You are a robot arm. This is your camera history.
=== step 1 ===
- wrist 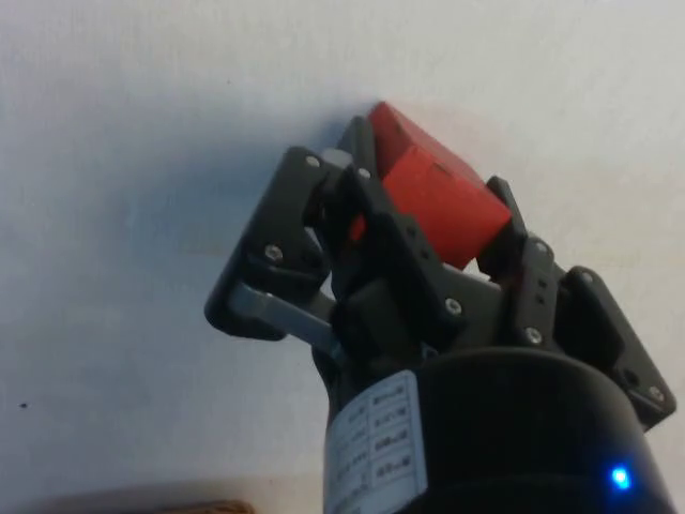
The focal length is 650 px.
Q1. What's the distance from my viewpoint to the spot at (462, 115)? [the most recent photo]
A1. About 26 cm.

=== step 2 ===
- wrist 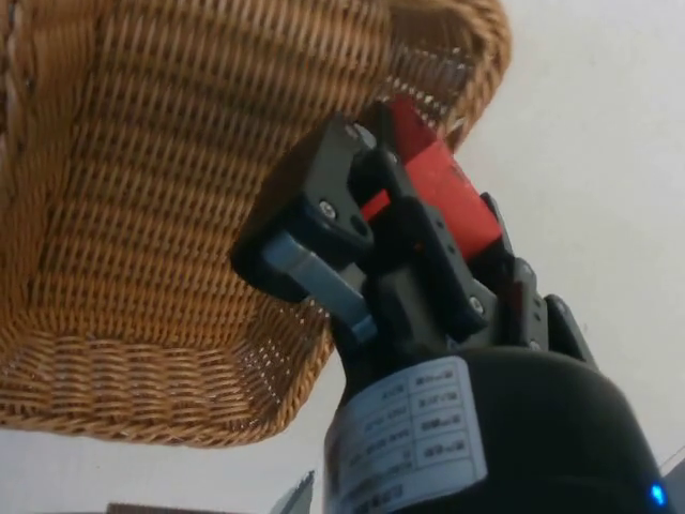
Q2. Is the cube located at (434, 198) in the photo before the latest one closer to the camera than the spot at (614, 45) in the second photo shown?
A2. Yes.

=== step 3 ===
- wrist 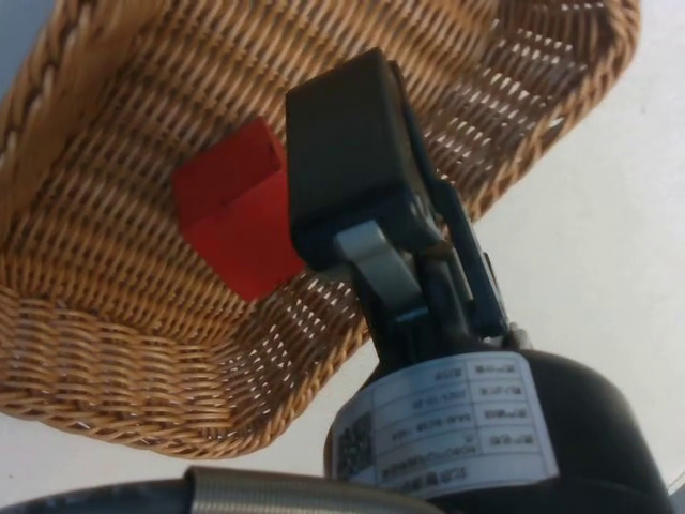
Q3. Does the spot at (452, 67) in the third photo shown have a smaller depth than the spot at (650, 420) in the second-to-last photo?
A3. Yes.

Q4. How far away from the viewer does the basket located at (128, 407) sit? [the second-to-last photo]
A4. About 38 cm.

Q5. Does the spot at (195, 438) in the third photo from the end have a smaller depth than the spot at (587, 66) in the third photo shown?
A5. No.

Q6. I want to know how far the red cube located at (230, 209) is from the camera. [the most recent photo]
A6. About 26 cm.

